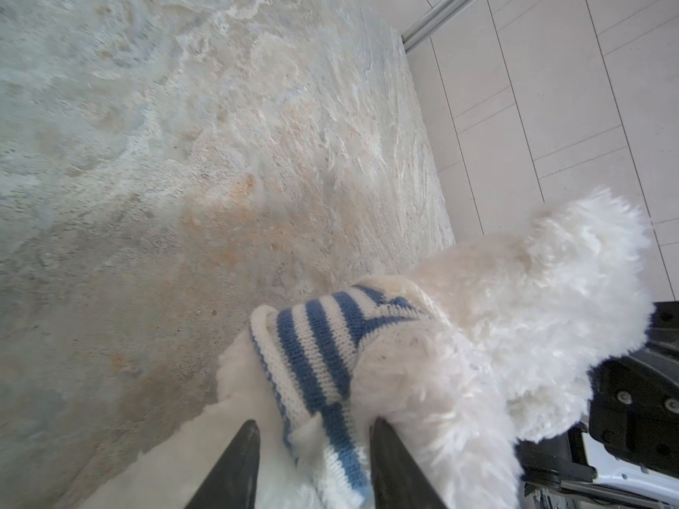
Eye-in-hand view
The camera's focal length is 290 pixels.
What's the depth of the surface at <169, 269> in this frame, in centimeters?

about 19.4 cm

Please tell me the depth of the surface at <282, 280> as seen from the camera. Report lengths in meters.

about 0.273 m

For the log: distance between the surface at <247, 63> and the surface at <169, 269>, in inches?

about 9.0 in

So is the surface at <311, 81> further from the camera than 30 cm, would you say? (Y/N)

Y

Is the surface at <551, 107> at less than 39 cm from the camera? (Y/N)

N

